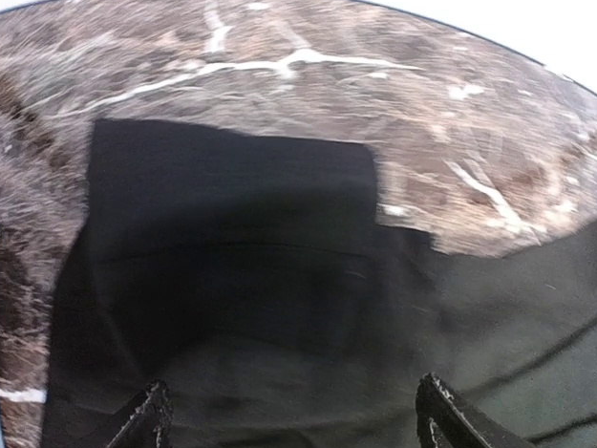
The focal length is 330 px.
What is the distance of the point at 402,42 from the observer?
251mm

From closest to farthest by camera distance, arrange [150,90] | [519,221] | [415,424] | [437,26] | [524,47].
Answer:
[415,424]
[150,90]
[519,221]
[437,26]
[524,47]

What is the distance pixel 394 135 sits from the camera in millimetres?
218

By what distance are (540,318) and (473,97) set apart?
0.643ft

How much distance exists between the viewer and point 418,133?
224 millimetres

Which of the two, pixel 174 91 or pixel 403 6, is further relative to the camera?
pixel 403 6

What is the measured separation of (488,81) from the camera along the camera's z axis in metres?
0.269

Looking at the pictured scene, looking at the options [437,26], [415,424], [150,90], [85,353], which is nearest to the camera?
[85,353]

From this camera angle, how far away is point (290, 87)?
8.24 inches

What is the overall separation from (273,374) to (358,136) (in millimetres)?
155

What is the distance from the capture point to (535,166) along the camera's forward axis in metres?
0.253

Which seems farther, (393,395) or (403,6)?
(403,6)

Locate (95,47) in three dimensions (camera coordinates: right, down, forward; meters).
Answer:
(-0.150, -0.132, 0.187)

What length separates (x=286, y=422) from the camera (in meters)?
0.145

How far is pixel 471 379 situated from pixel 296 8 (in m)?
0.306

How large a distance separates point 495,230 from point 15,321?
0.327 metres

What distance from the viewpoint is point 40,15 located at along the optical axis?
18.4 cm

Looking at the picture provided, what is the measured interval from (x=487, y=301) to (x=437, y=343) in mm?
53

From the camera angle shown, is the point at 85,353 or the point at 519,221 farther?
the point at 519,221

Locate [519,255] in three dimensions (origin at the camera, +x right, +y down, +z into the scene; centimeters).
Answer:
(17.4, 2.5, 21.8)

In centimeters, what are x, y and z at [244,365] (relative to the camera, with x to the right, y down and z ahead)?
(-2.6, 7.0, 15.0)

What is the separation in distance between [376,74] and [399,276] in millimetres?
154

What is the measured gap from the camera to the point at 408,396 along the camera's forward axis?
15.9cm
